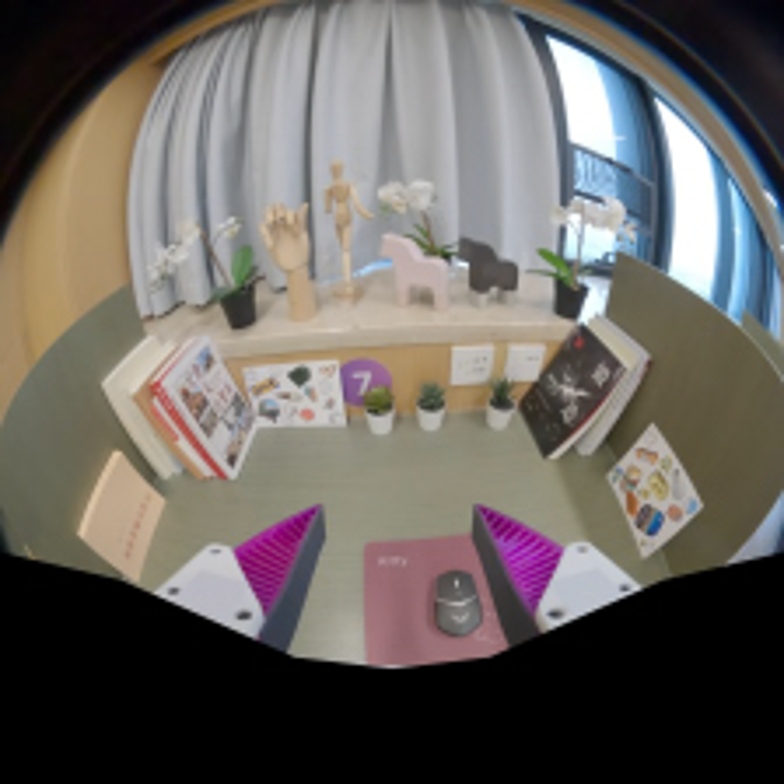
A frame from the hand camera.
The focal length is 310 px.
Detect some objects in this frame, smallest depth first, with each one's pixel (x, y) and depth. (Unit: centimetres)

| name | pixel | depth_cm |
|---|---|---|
| black computer mouse | [456, 607] | 31.1 |
| pink mouse pad | [400, 572] | 39.7 |
| book | [635, 358] | 42.0 |
| white potted orchid | [579, 215] | 47.3 |
| book | [197, 390] | 48.8 |
| wooden mannequin figure | [285, 232] | 50.4 |
| book | [561, 404] | 55.1 |
| wooden mannequin figure | [341, 190] | 55.1 |
| white potted orchid | [397, 197] | 55.2 |
| white potted orchid | [236, 295] | 55.6 |
| black animal figurine | [488, 271] | 58.0 |
| pink animal figurine | [411, 267] | 58.2 |
| small potted plant | [498, 411] | 59.9 |
| small potted plant | [432, 400] | 61.3 |
| small potted plant | [379, 407] | 61.8 |
| purple round sign | [358, 376] | 62.3 |
| book | [278, 393] | 63.0 |

